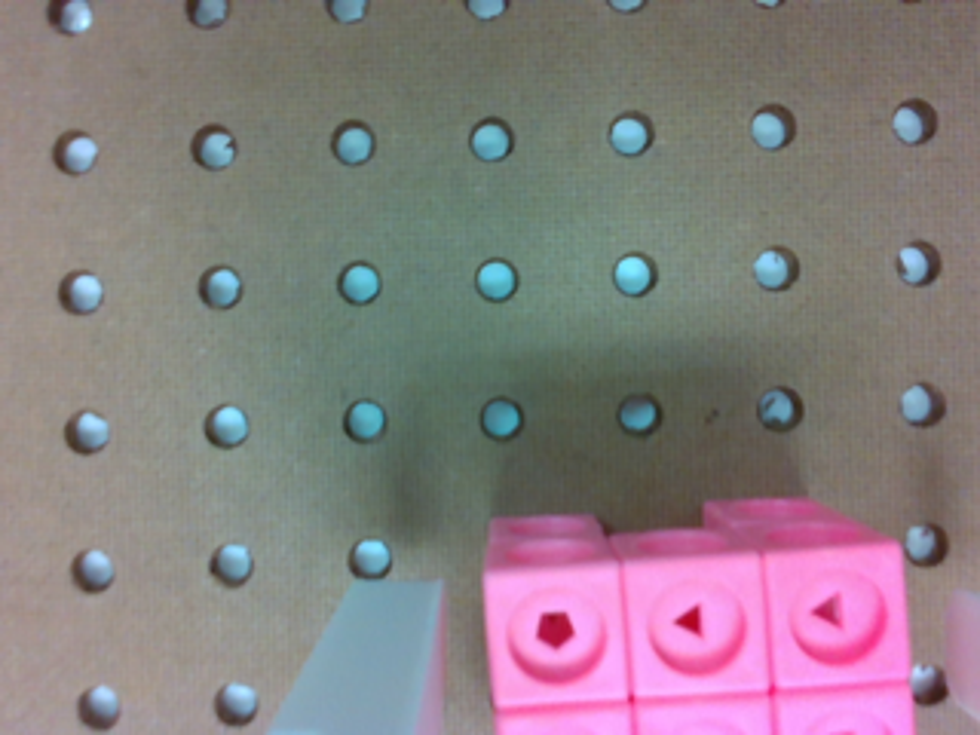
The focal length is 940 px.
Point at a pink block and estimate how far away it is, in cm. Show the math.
Position in the image: (693, 580)
Edge pixels: (685, 532), (698, 693)
Size in the image = sqrt((698 - 685)^2 + (693 - 532)^2) = 162 px
Real size: about 2.4 cm
Distance from the camera = focal length * real size / size in the image = 940 * 2.4 / 162 = 13.9 cm
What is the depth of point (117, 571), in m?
0.171
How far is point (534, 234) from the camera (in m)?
0.169
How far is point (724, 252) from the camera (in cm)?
16.9
